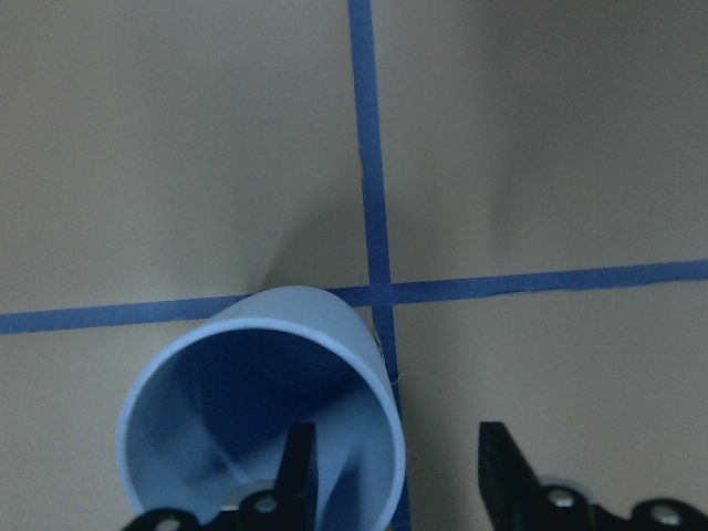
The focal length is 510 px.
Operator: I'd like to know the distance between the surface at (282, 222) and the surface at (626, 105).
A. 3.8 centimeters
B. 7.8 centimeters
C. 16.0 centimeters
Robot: C
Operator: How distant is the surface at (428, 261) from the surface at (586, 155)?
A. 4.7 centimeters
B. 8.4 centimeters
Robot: B
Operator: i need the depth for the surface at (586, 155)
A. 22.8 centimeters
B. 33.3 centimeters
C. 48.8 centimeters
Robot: A
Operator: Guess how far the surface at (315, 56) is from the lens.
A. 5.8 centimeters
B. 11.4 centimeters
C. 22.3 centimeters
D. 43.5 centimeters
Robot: C
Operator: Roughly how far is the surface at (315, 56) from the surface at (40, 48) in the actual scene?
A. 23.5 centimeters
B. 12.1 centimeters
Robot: B
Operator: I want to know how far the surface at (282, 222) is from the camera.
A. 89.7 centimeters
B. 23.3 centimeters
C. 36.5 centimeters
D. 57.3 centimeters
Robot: B
